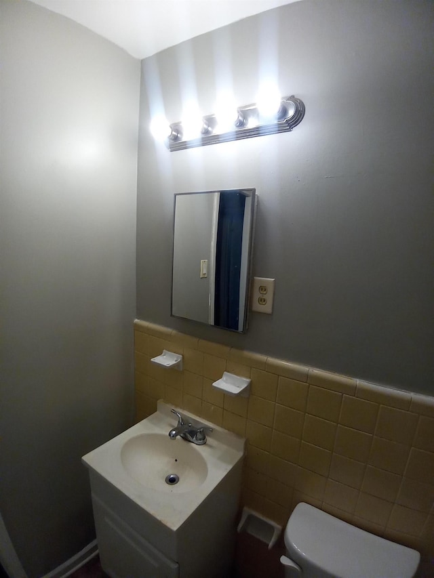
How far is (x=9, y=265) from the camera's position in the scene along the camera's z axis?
3.00ft

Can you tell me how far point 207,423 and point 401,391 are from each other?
0.78m

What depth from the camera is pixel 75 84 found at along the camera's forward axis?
99 cm

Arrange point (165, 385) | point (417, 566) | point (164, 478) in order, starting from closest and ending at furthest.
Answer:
point (417, 566)
point (164, 478)
point (165, 385)

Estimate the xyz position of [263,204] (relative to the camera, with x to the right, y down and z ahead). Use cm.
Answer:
(17, -31, 93)

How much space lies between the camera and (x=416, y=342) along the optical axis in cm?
74

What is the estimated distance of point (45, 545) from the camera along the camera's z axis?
1.17 metres

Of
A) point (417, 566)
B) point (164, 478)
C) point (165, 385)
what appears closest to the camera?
point (417, 566)

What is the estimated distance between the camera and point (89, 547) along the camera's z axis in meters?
1.35

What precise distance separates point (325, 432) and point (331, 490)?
0.22 metres

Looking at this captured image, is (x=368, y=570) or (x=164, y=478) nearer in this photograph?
(x=368, y=570)

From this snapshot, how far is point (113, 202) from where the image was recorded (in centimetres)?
118

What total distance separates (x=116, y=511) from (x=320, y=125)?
1527 millimetres

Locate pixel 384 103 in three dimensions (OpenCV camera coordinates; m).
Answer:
(0.47, -0.52, 0.72)

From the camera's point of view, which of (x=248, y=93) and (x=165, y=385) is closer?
(x=248, y=93)

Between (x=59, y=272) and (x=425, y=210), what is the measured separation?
50.3 inches

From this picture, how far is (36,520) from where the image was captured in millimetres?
1120

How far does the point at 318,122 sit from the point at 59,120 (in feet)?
3.09

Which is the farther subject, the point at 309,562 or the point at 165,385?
the point at 165,385

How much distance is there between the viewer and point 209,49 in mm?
989

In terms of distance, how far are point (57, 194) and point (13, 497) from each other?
123 centimetres

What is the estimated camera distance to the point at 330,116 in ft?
2.59

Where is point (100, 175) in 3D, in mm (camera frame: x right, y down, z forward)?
(-511, -501, 1118)
